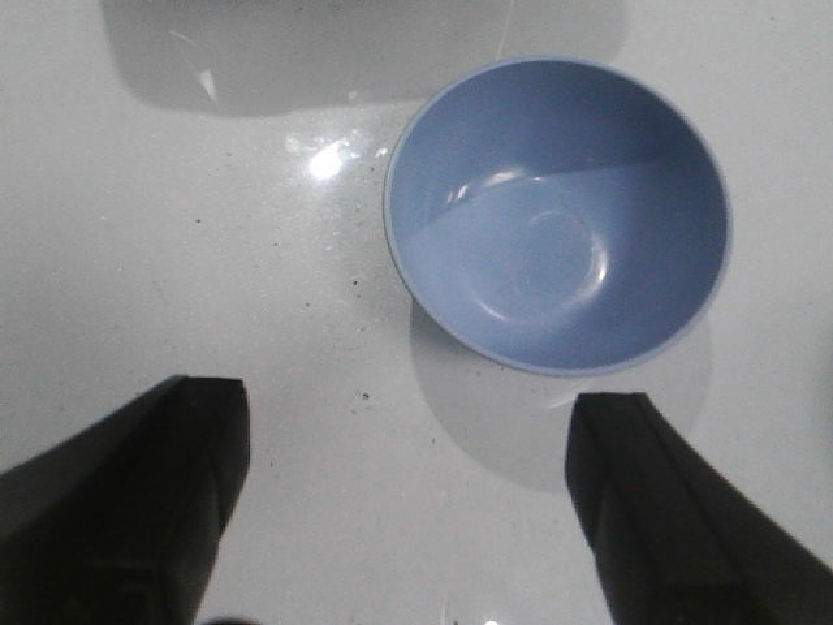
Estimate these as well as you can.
**Question:** how far away is the blue bowl at [556, 211] from the camera in this shot
Answer in a sentence.
**Answer:** The depth is 30.0 centimetres.

**Question:** Confirm or deny: the blue bowl at [556, 211] is wider than 9 centimetres.
**Answer:** yes

